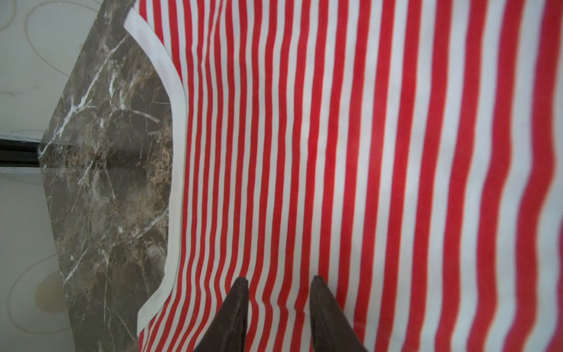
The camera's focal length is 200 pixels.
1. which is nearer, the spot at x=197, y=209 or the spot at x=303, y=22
the spot at x=303, y=22
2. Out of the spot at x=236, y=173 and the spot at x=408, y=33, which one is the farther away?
the spot at x=236, y=173
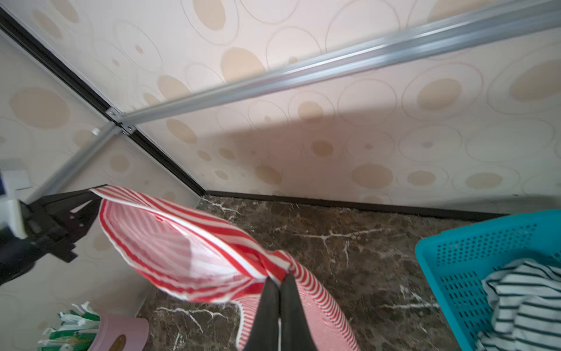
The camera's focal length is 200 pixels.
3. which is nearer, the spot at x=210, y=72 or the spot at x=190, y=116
the spot at x=210, y=72
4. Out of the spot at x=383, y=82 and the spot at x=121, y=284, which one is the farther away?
the spot at x=121, y=284
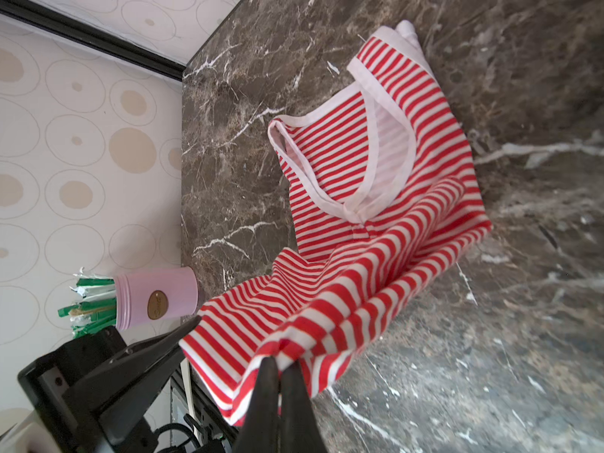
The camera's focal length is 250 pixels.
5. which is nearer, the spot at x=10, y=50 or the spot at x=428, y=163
the spot at x=428, y=163
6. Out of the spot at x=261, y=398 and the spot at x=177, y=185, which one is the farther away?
the spot at x=177, y=185
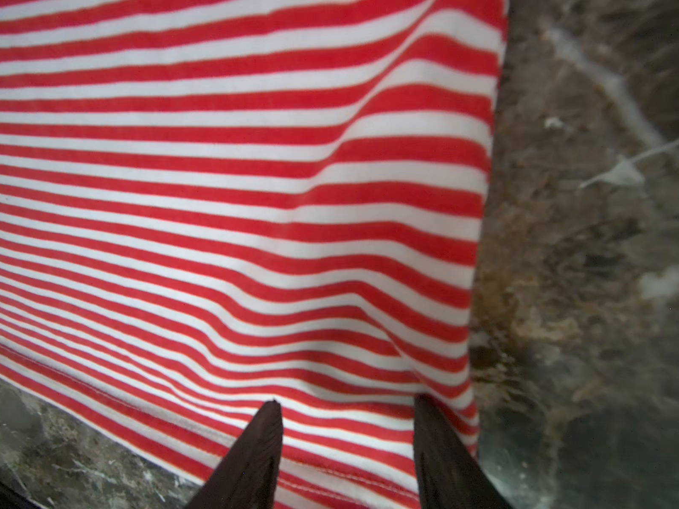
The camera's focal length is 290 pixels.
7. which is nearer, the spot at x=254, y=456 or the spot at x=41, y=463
the spot at x=254, y=456
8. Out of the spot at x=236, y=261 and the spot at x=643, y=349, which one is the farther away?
the spot at x=236, y=261
